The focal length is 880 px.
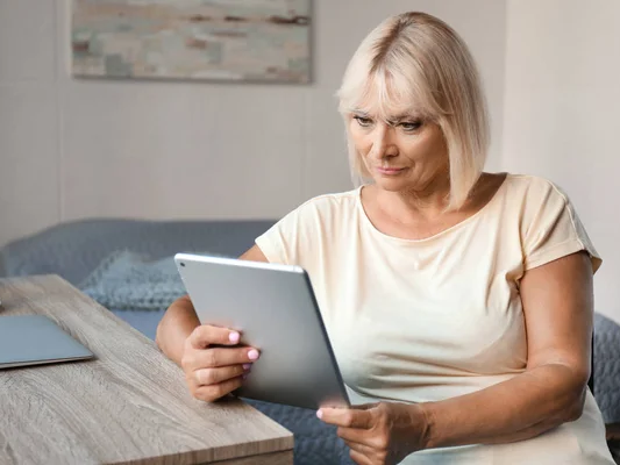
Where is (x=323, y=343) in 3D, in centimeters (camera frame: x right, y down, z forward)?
(2, 13, 100)

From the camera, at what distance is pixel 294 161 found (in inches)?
127

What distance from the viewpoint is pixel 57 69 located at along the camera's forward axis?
113 inches

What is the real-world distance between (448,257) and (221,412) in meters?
0.50

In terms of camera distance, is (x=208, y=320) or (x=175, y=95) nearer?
(x=208, y=320)

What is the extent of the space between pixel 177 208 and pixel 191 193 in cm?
7

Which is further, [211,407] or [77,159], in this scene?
[77,159]

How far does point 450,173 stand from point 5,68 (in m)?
1.89

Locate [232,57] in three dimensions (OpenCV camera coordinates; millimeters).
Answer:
(-270, -606, 3051)

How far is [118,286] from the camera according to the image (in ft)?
8.30

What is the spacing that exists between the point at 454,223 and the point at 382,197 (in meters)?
0.14

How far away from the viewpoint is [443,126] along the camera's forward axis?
4.50ft

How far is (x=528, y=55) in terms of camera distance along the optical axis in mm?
3274

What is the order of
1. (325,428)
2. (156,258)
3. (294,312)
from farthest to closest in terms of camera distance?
(156,258) → (325,428) → (294,312)

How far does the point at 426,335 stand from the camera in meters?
1.35

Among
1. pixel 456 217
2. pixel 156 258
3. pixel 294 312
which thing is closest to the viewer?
pixel 294 312

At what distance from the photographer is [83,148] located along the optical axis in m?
2.93

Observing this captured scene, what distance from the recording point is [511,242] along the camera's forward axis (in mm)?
1370

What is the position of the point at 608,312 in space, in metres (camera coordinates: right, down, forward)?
(0.98, 0.26, 2.89)

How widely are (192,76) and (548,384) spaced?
2080 millimetres

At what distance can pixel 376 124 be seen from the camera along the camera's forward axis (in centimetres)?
138

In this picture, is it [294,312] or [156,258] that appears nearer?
[294,312]

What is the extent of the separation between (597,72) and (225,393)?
218 centimetres
